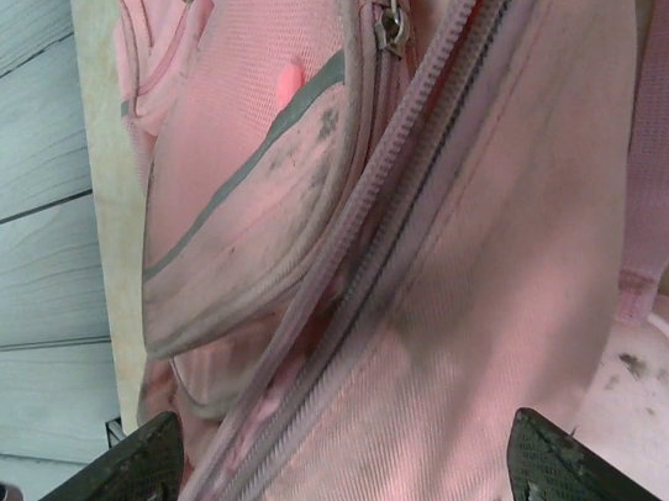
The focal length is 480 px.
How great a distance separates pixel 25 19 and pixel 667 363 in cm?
81.5

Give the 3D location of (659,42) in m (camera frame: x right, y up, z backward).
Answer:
(0.098, 0.063, -0.143)

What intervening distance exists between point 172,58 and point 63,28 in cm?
55.2

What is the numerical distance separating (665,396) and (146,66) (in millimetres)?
307

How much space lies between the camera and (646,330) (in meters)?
0.154

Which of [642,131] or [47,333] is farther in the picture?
[47,333]

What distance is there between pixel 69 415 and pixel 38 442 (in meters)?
0.052

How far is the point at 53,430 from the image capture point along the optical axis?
2.335 ft

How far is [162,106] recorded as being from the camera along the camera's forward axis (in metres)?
0.282

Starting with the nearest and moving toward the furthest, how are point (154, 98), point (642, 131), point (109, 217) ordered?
1. point (642, 131)
2. point (154, 98)
3. point (109, 217)

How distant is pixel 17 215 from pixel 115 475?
0.740 meters

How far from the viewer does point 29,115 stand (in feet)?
2.218

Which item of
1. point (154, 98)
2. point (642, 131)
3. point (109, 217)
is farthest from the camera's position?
point (109, 217)

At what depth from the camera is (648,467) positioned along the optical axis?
6.10 inches

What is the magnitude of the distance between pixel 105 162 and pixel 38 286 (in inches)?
9.34

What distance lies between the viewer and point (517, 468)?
87mm

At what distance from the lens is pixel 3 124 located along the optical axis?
66.2 centimetres

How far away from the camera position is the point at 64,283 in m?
0.711

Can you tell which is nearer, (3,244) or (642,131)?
(642,131)

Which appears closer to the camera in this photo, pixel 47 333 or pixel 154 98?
pixel 154 98

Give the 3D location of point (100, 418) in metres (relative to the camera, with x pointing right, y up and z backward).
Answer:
(-0.362, -0.261, -0.746)

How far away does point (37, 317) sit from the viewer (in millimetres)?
696

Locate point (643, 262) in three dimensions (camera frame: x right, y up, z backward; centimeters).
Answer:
(10.0, -0.4, -15.2)
